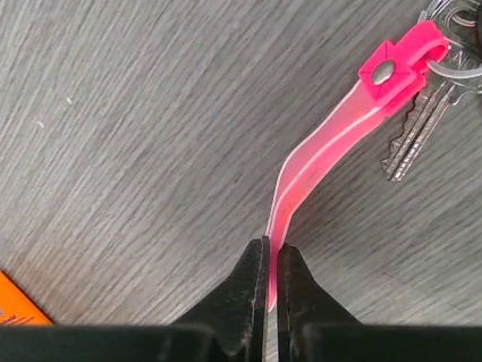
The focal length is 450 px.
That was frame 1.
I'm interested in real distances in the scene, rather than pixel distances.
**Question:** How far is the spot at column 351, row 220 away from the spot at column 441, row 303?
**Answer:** About 0.039 m.

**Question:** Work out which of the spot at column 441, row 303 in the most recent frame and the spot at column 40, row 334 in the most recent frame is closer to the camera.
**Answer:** The spot at column 40, row 334 in the most recent frame.

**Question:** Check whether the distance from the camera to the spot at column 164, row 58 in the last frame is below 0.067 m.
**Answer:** Nope.

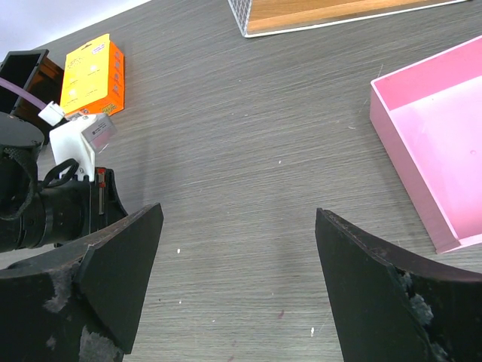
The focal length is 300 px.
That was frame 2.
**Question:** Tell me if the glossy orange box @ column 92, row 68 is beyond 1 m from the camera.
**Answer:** Nope.

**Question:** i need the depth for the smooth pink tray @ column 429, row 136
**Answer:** About 0.316 m.

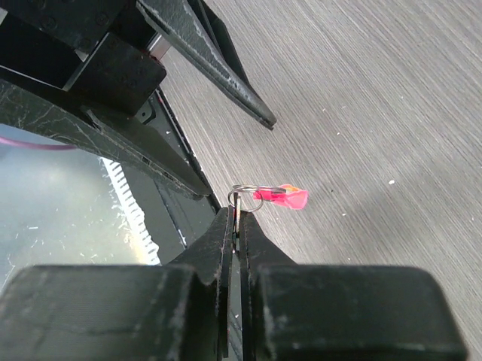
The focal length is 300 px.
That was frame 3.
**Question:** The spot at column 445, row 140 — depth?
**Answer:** About 0.306 m.

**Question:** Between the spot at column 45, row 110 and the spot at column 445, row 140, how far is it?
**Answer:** About 0.349 m.

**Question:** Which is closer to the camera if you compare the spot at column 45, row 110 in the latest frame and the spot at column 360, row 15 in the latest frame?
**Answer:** The spot at column 45, row 110 in the latest frame.

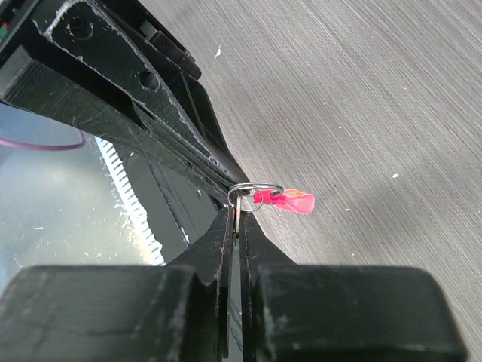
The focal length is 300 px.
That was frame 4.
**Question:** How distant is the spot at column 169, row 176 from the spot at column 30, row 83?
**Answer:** About 0.303 m.

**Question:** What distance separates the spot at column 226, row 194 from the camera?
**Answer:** About 0.164 m.

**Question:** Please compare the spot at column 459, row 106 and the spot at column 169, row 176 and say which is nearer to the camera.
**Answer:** The spot at column 459, row 106.

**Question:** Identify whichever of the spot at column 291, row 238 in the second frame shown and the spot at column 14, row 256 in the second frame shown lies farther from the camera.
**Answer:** The spot at column 14, row 256 in the second frame shown.

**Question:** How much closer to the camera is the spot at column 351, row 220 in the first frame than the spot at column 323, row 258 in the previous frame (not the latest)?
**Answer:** 0.196 m.

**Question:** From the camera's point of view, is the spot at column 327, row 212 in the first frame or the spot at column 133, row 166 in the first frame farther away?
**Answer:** The spot at column 133, row 166 in the first frame.

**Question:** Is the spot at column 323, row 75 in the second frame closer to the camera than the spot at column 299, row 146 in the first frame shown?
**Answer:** Nope.

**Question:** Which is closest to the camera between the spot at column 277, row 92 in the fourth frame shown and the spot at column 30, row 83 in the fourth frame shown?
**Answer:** The spot at column 30, row 83 in the fourth frame shown.

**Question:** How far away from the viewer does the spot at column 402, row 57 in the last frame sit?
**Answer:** About 0.320 m.

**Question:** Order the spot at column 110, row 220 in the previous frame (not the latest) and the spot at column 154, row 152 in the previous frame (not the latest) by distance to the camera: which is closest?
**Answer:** The spot at column 154, row 152 in the previous frame (not the latest).

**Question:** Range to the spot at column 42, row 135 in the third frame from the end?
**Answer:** About 0.235 m.

